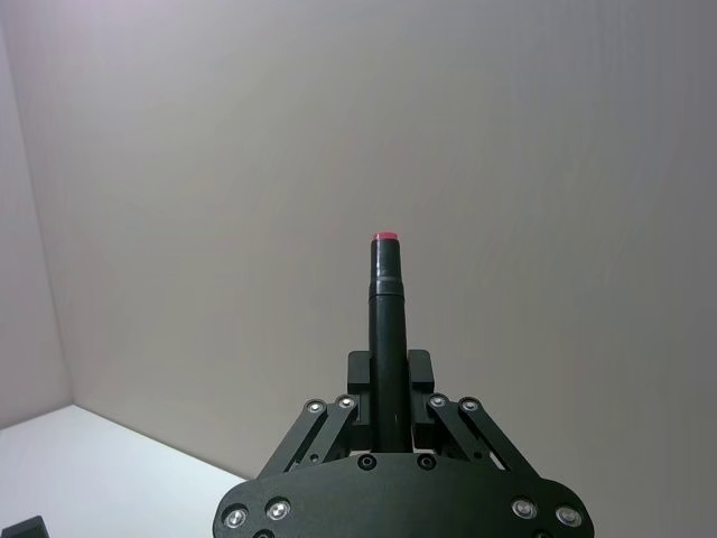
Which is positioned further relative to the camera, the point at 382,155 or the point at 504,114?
the point at 382,155

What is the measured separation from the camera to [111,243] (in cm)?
63.5

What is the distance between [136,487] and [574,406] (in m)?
0.50

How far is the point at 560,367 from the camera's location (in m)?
0.29

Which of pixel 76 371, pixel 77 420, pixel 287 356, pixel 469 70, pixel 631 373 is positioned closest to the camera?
pixel 631 373

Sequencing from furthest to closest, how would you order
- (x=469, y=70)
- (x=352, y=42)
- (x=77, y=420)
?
(x=77, y=420)
(x=352, y=42)
(x=469, y=70)

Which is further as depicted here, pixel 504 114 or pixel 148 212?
pixel 148 212

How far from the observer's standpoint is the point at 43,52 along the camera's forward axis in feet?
2.17

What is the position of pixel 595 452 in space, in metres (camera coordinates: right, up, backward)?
(0.151, -0.118, -0.281)

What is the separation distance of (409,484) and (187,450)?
57.9 centimetres

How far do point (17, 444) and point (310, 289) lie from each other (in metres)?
0.60

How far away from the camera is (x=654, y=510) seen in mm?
266

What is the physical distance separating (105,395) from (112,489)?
0.26 meters

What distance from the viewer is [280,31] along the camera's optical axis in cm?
38.2

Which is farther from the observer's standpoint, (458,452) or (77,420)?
(77,420)

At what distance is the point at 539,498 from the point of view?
109 mm

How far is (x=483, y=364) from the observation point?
0.32m

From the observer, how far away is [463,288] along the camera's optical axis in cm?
31.8

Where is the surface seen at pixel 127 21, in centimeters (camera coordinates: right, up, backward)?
(-27.7, 29.4, -51.7)

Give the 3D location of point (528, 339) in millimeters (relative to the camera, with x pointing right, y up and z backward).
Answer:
(113, -47, -295)

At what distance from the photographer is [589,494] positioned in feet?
0.94

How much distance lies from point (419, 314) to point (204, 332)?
11.85 inches

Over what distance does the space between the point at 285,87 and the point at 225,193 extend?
0.13 m
